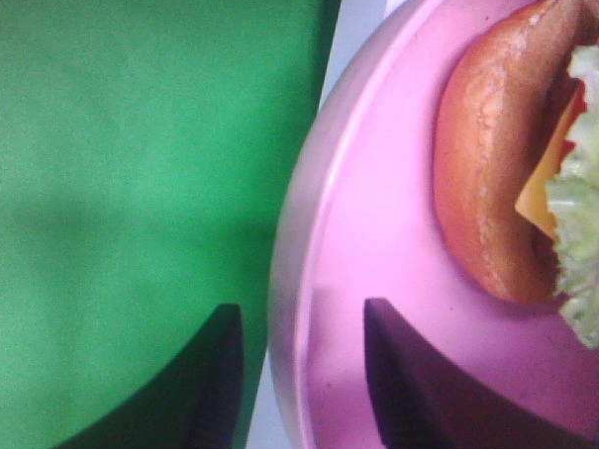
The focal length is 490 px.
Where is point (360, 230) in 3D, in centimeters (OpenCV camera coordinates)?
(1.9, 0.2, 15.4)

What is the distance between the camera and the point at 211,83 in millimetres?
180

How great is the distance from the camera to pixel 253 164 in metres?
0.195

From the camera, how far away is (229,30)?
17.9 cm

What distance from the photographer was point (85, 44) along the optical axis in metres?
0.157

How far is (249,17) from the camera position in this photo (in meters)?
0.182

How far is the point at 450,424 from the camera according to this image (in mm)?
71

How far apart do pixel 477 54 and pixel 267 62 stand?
79mm

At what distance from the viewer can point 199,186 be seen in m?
0.185

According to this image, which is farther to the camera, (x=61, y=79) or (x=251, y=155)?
(x=251, y=155)

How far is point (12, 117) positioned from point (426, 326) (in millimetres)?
151

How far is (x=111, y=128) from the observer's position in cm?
16.5

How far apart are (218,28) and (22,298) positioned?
11.3 centimetres

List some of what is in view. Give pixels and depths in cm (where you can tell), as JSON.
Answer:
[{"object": "burger", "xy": [491, 155]}, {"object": "pink bowl", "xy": [361, 214], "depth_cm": 15.3}]

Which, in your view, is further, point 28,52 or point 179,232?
point 179,232

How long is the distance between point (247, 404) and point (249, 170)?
0.331ft

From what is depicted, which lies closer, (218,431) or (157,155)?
(218,431)

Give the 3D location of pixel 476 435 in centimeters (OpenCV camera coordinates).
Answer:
(2.4, 2.8, 6.8)
